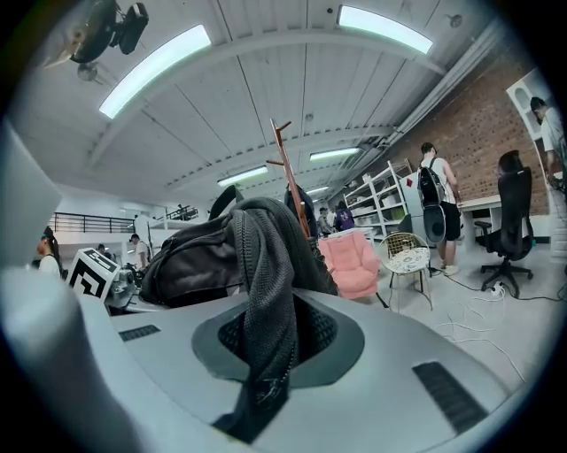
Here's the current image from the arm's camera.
Pick the farther one: the rack at x=285, y=164 or the spot at pixel x=305, y=111. -> The spot at pixel x=305, y=111
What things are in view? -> Backpack, chairs, shelves, coat stand, people, ceiling lights
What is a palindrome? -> A palindrome is a word or phrase that reads the same forwards and backwards, such as "level".
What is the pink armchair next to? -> A round-backed chair with thin legs
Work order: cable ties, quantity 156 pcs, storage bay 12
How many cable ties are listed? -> 156 pcs
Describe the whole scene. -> This is a wide fisheye view of a busy indoor workspace with a white ceiling, bright strip lights and a brick wall on the right. A dark backpack is close to the camera, with chairs, shelves and a wooden coat stand behind it. Several people are standing around the room, and cables lie on the pale floor.
